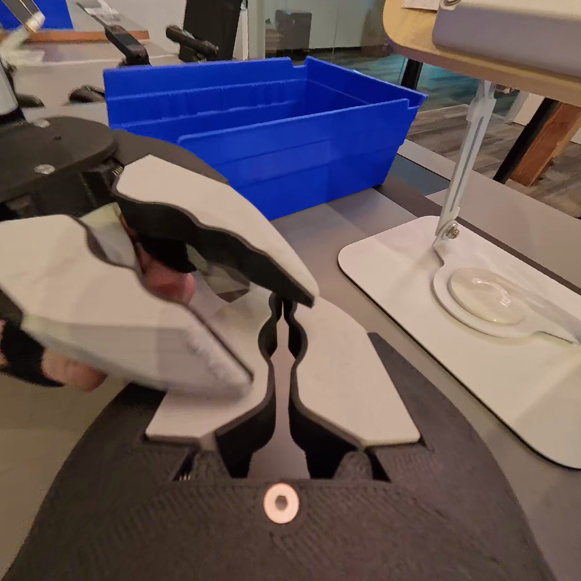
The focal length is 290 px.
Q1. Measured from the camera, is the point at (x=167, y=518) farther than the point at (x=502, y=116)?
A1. No

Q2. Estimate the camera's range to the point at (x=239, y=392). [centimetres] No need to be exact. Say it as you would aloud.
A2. Seven centimetres

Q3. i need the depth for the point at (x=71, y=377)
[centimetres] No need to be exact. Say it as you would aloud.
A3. Ten centimetres

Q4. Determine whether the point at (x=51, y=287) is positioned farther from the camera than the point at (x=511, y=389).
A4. No

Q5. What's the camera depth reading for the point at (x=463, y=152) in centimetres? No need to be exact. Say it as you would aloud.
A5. Twenty-two centimetres

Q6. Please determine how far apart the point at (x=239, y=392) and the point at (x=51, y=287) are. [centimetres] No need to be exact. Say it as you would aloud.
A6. Six centimetres

